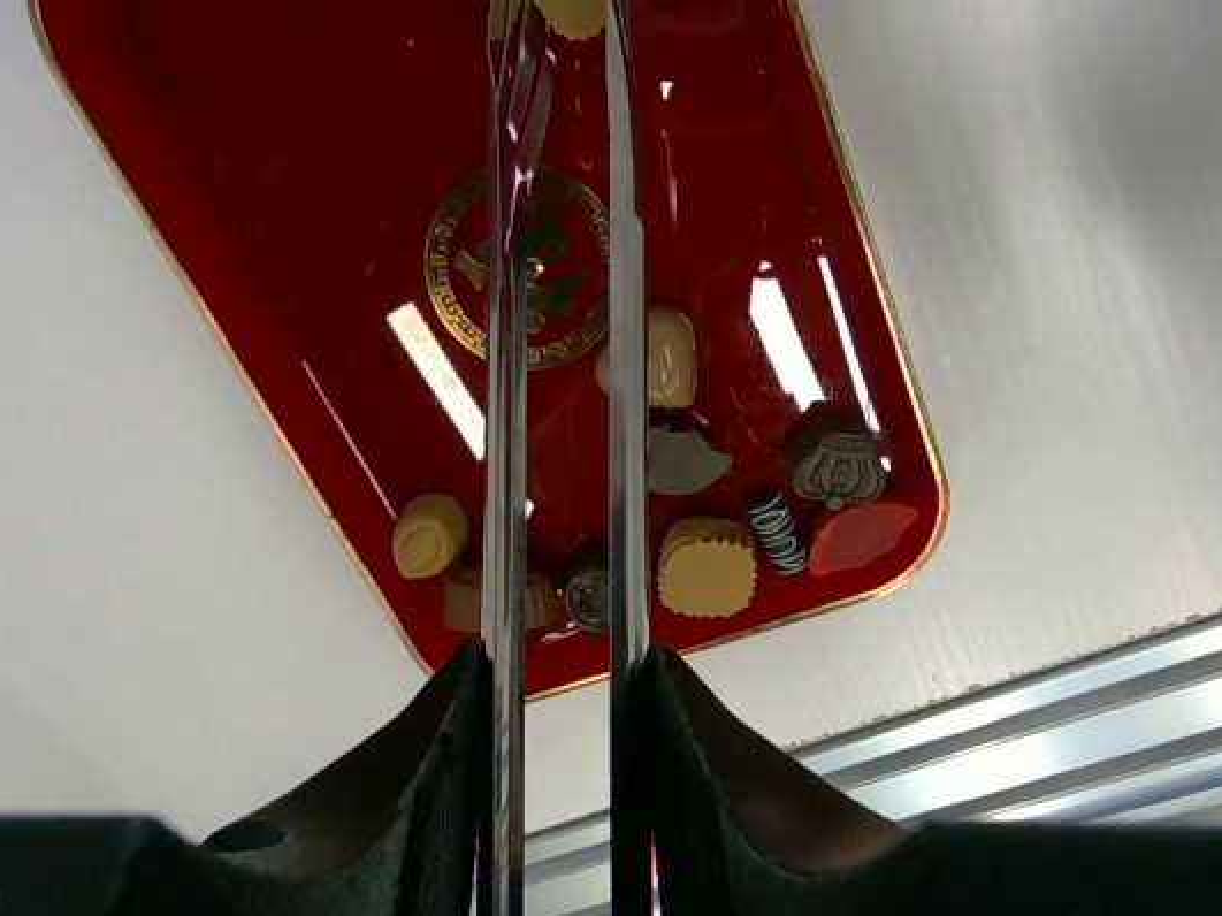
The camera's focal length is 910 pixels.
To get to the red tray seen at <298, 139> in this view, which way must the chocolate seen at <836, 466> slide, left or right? left
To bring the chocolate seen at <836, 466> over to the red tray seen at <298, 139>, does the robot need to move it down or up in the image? up
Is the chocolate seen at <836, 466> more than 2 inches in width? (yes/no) no
